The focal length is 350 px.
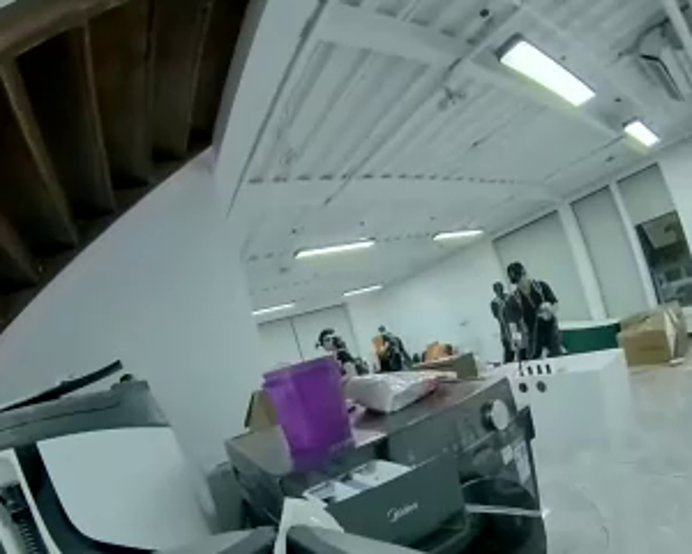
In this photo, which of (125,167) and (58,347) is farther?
(125,167)

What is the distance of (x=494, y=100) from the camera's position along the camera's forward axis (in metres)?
2.882

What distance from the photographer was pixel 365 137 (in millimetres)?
2941

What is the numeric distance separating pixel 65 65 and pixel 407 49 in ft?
5.246

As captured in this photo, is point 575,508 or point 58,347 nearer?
point 58,347

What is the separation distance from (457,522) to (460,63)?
2311 mm

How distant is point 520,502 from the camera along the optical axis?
0.634 meters

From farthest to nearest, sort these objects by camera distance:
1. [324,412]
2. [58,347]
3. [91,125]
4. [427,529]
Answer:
[58,347] > [91,125] > [324,412] > [427,529]

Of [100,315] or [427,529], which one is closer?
[427,529]

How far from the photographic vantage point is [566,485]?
1.960 meters

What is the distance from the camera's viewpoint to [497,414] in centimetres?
69.2

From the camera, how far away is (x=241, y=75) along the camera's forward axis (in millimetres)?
1595

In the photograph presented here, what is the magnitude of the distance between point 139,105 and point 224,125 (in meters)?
0.631

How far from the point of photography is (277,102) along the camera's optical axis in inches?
72.69

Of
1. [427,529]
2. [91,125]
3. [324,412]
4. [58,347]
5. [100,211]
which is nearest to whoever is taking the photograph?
[427,529]

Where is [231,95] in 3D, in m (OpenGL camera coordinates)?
(-0.562, 0.970, -1.734)

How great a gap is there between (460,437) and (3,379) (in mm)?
1981

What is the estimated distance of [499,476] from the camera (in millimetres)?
648

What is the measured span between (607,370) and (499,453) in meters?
2.713

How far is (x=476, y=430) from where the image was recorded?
663 millimetres

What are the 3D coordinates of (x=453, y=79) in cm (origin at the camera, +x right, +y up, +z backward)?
(67.6, 123.4, -211.6)

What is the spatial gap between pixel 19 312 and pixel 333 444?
1.754m

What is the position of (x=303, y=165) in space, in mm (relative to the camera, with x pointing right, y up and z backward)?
(-350, 972, -3025)
